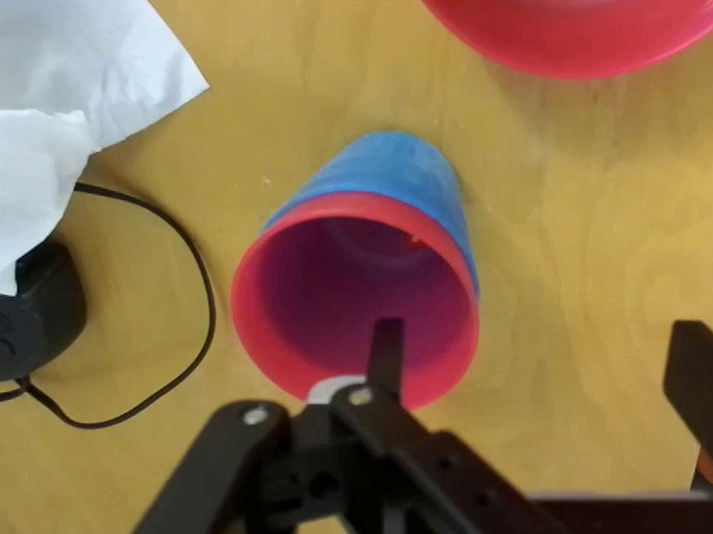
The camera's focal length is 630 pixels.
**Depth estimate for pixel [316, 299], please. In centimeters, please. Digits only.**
24.6

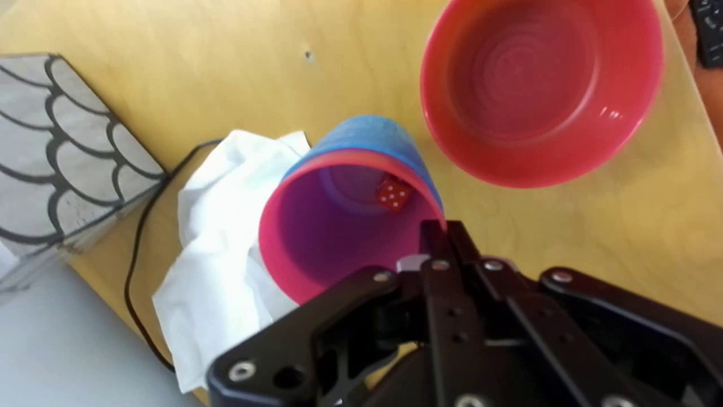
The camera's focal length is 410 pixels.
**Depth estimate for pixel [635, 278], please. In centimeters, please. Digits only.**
30.6

